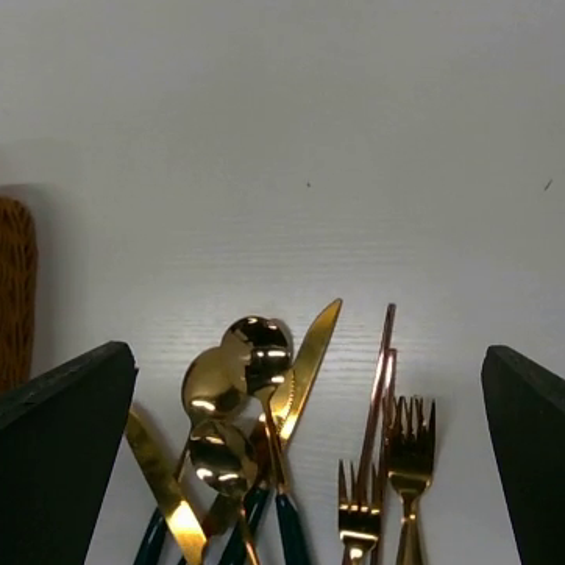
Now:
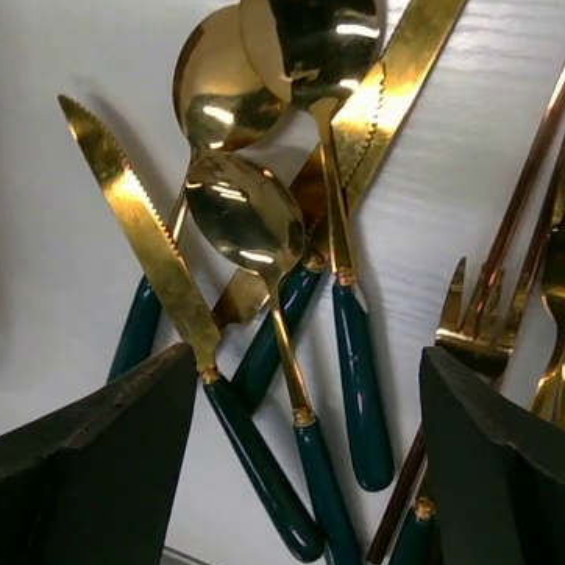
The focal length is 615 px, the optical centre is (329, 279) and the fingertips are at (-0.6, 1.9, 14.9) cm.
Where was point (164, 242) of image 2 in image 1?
[171, 482]
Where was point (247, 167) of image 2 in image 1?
[223, 425]
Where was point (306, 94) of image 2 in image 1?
[255, 386]
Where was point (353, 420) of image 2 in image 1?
out of view
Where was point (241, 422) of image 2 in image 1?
out of view
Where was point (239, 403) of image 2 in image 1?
out of view
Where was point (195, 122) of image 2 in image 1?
[193, 410]
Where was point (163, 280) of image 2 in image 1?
[168, 506]
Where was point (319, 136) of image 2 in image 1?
[262, 409]
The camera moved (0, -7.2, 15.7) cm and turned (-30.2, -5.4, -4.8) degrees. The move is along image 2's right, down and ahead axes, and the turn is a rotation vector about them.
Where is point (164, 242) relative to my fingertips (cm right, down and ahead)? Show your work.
Match in image 1: (171, 482)
Lens distortion: small
With the camera's turn undone = (171, 482) rotated by (30.2, 5.4, 4.8) degrees = (234, 138)
Parallax in y = 138 - 242 = -104 px
Pixels from centre = 138 - 279 = -141 px
Depth = (focal length * move down - pixels from centre * move ahead) / parallax = (615 * (-7.2) - (-141) * 15.7) / (-104) = (-4428 - (-2213.7)) / (-104) = -2214.3 / (-104) = 21.3 cm
Right of the camera = (x - centre x) * depth / focal length = (164 - 329) * 21.3 / 615 = -5.7 cm
Down from the camera = (y - centre y) * depth / focal length = (242 - 279) * 21.3 / 615 = -1.3 cm
Offset = (right, down, depth) - fingertips = (-5.7, -1.3, 21.3) - (-0.6, 1.9, 14.9) = (-5.1, -3.2, 6.4) cm
Would the fingertips close on that exact spot? no
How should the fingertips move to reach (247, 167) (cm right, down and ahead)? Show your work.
Match in image 1: (223, 425)
Lens distortion: small
With the camera's turn undone = (223, 425) rotated by (30.2, 5.4, 4.8) degrees = (284, 86)
Parallax in y = 86 - 167 = -81 px
Pixels from centre = 86 - 279 = -193 px
Depth = (focal length * move down - pixels from centre * move ahead) / parallax = (615 * (-7.2) - (-193) * 15.7) / (-81) = (-4428 - (-3030.1)) / (-81) = -1397.9 / (-81) = 17.3 cm
Right of the camera = (x - centre x) * depth / focal length = (247 - 329) * 17.3 / 615 = -2.3 cm
Down from the camera = (y - centre y) * depth / focal length = (167 - 279) * 17.3 / 615 = -3.2 cm
Offset = (right, down, depth) - fingertips = (-2.3, -3.2, 17.3) - (-0.6, 1.9, 14.9) = (-1.7, -5.1, 2.4) cm
Would the fingertips close on that exact spot? no
